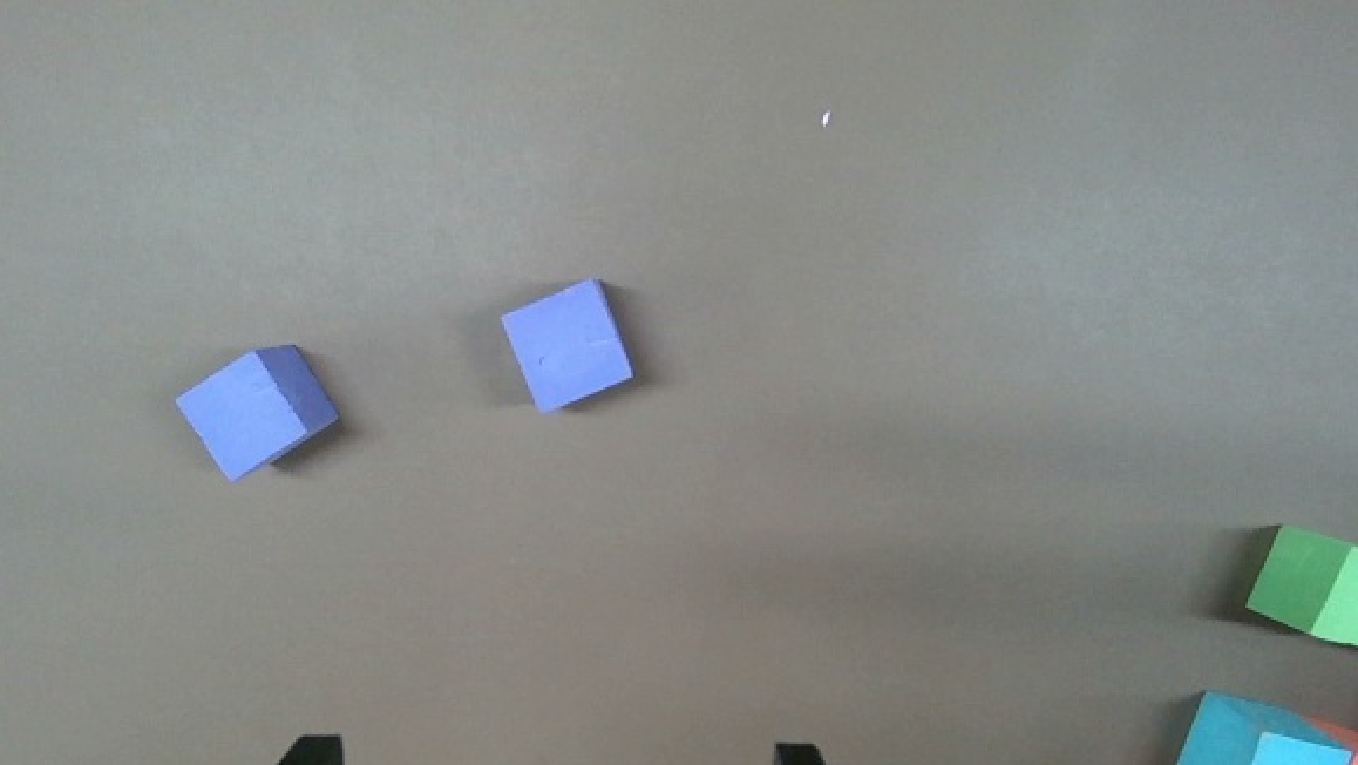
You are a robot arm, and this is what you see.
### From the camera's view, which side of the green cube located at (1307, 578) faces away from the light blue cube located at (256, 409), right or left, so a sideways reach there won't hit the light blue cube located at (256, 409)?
right

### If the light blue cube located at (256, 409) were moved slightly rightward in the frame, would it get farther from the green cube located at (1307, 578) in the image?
no

